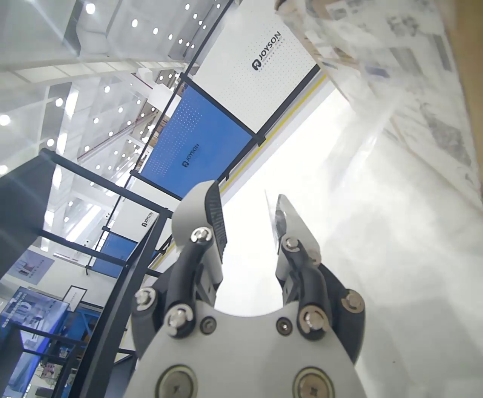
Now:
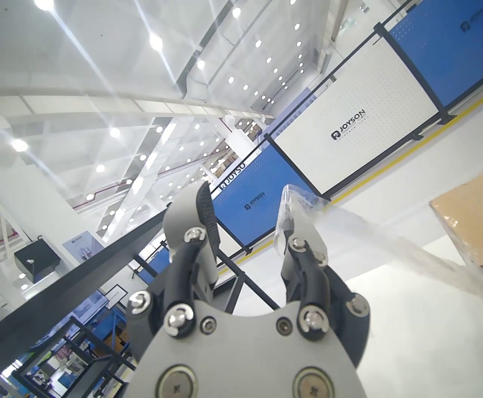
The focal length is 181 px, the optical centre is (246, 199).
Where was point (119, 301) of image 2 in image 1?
[81, 301]
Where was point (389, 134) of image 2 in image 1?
[308, 57]
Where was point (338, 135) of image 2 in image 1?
[258, 64]
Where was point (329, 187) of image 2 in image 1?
[261, 125]
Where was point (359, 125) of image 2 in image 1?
[277, 50]
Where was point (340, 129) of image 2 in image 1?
[260, 57]
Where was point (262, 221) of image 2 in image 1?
[204, 174]
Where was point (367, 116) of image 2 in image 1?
[283, 38]
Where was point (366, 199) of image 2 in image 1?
[295, 127]
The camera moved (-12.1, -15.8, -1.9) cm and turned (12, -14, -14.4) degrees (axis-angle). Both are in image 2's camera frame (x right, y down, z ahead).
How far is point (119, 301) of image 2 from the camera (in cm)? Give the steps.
Same point in image 1: (81, 301)
Lens distortion: too large to triangulate
Depth: about 318.3 cm
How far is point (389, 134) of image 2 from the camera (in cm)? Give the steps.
Same point in image 1: (308, 57)
Lens distortion: too large to triangulate
Depth: about 182.9 cm
